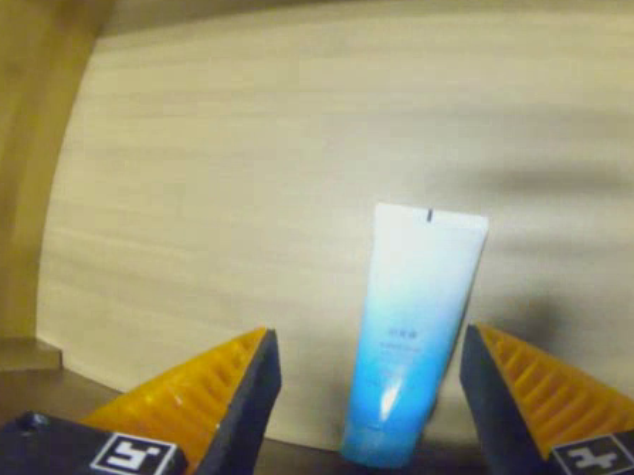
Guess how far the white-to-blue tube at [407, 319] is from the lens.
(a) 366 mm (b) 179 mm (c) 1528 mm (d) 748 mm
-> b
What depth does the camera see point [599, 265] at?
(a) 320 mm (b) 168 mm
-> b
Camera-to-point [301, 51] range?
(a) 129 mm (b) 228 mm
-> b
Which of point [501, 438] and point [528, 10] is at the front, depth-wise?
(a) point [501, 438] (b) point [528, 10]
-> a
What's the camera's distance to point [142, 363]?
(a) 118 mm (b) 226 mm (c) 436 mm (d) 61 mm
-> b
What's the camera depth reading for point [163, 58]?
(a) 401 mm (b) 257 mm
-> b
Need depth of point [630, 263] from the camera.
(a) 348 mm (b) 163 mm
-> b
